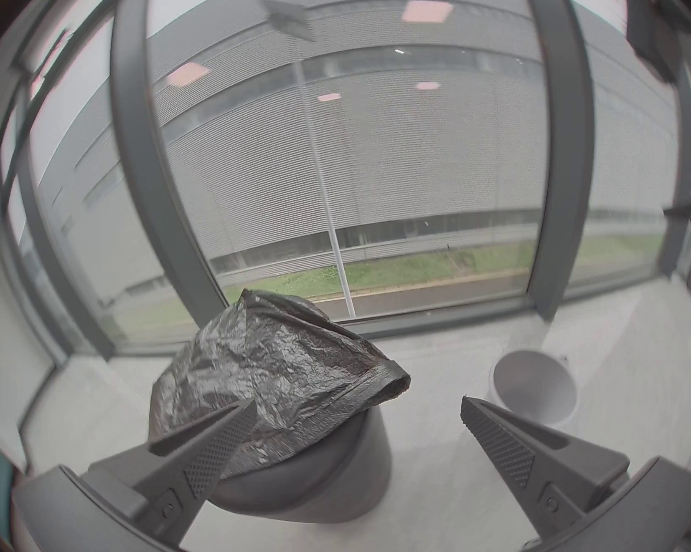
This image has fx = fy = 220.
What's the camera depth reading for the surface at (327, 427)?
1: 7.1 in
2: 3.2 in
1
Which has the larger depth value, the surface at (487, 195) or the surface at (257, 362)?
1: the surface at (487, 195)
2: the surface at (257, 362)
1
Between the surface at (489, 466) and the surface at (486, 175), which is further from where the shot was taken?
1: the surface at (489, 466)
2: the surface at (486, 175)
2
Find the distance between the surface at (413, 308) and the camera.
1: 34.7 in
2: 23.4 in
3: 76.2 in
4: 51.4 in
1
Quick check: how far is the surface at (487, 195) from the surface at (486, 175)?
1: 1.8 in
2: 2.6 in
3: 3.8 in
2
From the camera, how far is the surface at (286, 183)?
1: 25.6 in
2: 18.0 in
1
